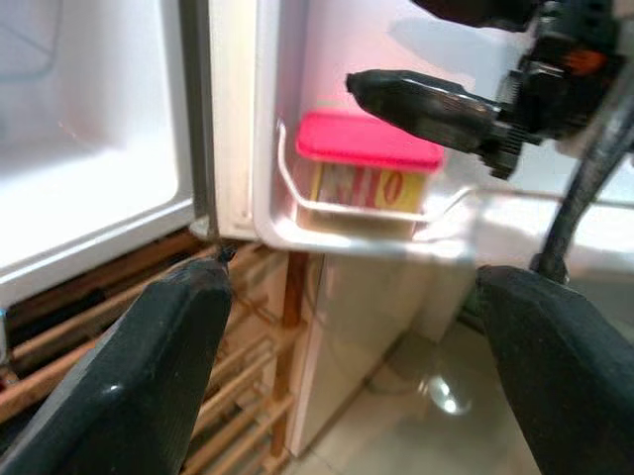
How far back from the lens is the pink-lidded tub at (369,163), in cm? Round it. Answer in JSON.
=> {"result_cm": 25}
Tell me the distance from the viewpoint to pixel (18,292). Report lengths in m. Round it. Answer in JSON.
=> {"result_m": 0.28}
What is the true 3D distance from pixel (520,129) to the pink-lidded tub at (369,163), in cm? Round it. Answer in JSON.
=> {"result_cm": 10}
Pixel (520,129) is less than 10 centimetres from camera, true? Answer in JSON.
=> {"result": false}
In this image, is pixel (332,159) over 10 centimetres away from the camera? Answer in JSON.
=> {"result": true}
